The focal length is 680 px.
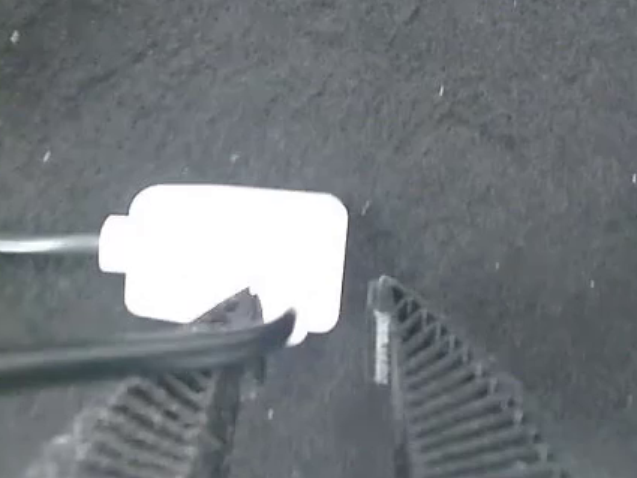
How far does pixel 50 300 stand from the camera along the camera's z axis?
16.8 centimetres

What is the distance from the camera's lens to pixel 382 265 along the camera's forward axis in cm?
17.6

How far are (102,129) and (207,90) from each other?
2.7 centimetres

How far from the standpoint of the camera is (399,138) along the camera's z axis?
172 millimetres

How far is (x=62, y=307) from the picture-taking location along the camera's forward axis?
0.554 feet

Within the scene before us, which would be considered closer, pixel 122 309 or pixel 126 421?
pixel 126 421

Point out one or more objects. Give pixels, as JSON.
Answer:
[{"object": "dark cord", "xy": [47, 360]}, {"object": "small white block", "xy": [234, 241]}]

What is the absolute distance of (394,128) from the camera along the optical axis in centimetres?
17.1

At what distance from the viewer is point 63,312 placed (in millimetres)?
169

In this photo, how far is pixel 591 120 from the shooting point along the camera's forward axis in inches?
6.96

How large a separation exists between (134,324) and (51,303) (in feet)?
0.067

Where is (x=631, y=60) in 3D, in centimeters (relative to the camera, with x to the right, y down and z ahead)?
(8.1, -4.6, 17.6)

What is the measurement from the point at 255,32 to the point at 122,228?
0.057 m

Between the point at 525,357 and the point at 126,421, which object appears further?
the point at 525,357

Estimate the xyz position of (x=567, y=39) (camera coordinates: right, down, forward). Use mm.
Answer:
(64, -51, 173)

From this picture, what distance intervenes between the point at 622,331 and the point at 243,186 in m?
0.109

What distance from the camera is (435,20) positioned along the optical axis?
16.9 centimetres

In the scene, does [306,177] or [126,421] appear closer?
[126,421]
